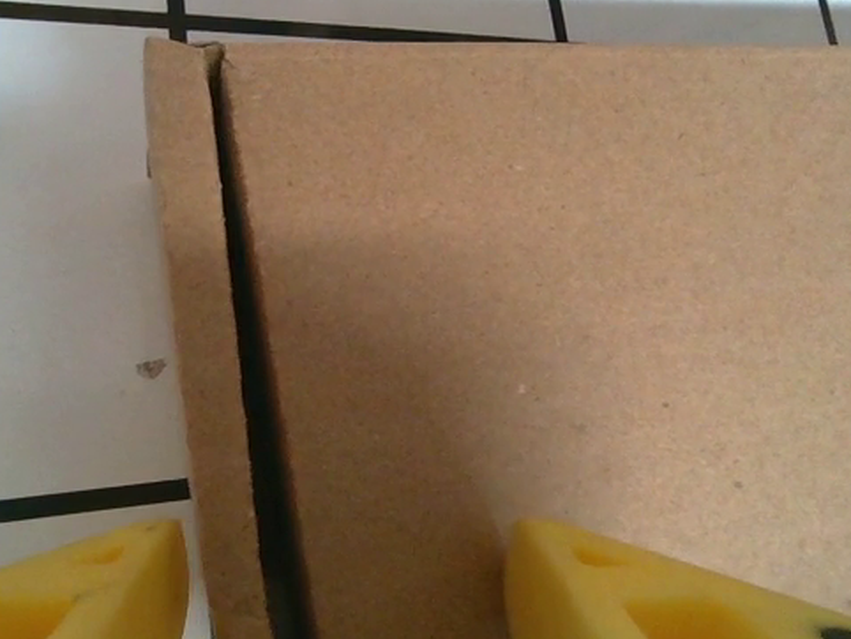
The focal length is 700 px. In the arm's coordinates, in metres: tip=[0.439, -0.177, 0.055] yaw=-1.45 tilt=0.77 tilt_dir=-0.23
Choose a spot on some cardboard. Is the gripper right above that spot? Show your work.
Cardboard: at (581, 286)
Going straight down, the gripper lands at: (347, 554)
Error right in the picture: about 0.033 m
Error up in the picture: about 0.037 m
Picture right, in the arm's axes = (cos(yaw), sin(yaw)) = (cos(-1.45), sin(-1.45)) = (0.121, -0.993)
Picture up, in the arm's axes = (-sin(yaw), cos(yaw)) = (0.993, 0.121)
Move = error right * picture right + error up * picture up = 0.033 * (0.121, -0.993) + 0.037 * (0.993, 0.121) = (0.041, -0.028) m
New position = tip + move = (0.439, -0.177) + (0.041, -0.028) = (0.480, -0.205) m
Distance to move = sqrt(0.041^2 + (-0.028)^2) = 0.050 m
Lined up (within 0.02 m)? 0.050 >= 0.02, so no
